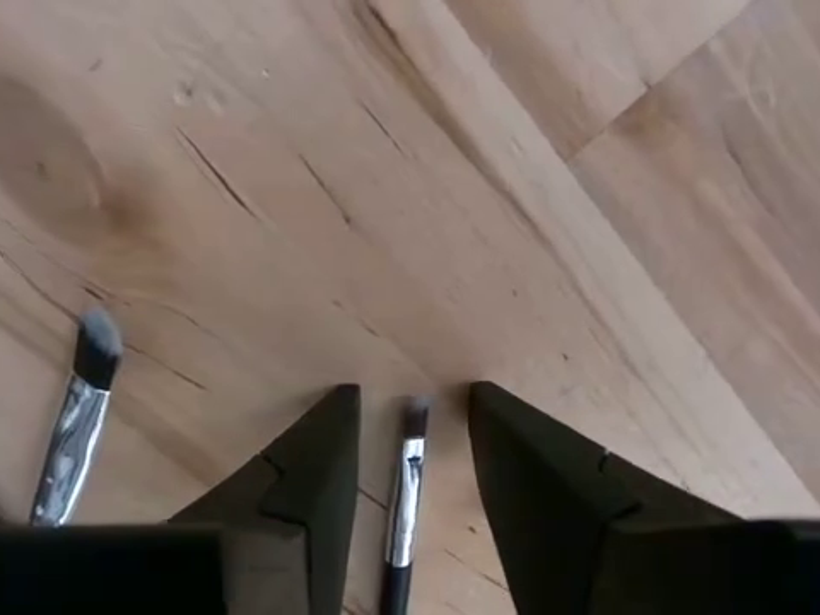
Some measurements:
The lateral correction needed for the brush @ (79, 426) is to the left.
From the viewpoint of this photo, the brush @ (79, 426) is 9.6 centimeters away.
